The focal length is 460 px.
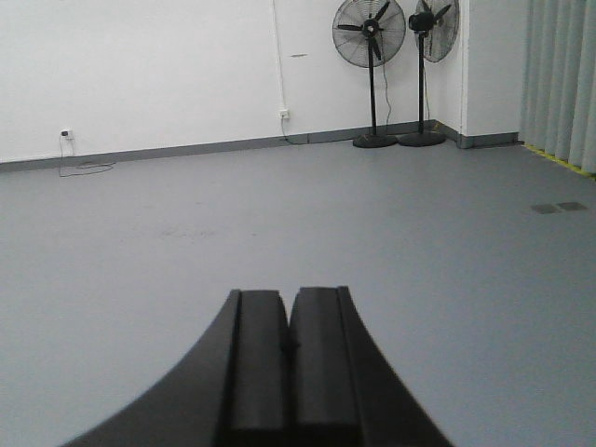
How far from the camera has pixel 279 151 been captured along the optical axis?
4.065 meters

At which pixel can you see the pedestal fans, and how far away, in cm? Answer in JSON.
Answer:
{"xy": [372, 32], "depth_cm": 380.4}

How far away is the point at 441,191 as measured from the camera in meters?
2.759

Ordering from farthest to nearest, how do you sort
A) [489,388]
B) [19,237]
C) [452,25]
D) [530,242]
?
[452,25] → [19,237] → [530,242] → [489,388]

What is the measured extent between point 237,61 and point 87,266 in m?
2.389

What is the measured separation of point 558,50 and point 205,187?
243.2cm

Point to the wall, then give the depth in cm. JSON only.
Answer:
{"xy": [169, 65], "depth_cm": 402.3}

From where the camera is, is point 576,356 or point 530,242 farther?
point 530,242

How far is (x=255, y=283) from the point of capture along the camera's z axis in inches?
76.39

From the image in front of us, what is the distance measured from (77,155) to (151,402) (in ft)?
15.315

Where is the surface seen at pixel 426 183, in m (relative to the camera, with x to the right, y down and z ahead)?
(0.875, -0.125, 2.910)

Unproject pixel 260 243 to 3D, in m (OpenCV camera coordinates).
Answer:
(-0.140, 0.202, 2.339)

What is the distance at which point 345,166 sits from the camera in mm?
3458

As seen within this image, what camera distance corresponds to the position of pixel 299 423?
0.279 ft

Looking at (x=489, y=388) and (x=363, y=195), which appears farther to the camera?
(x=363, y=195)

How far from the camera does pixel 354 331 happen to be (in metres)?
0.106

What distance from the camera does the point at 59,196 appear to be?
3.502 m

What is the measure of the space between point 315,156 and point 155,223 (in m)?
1.530

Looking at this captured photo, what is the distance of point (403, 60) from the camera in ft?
13.063
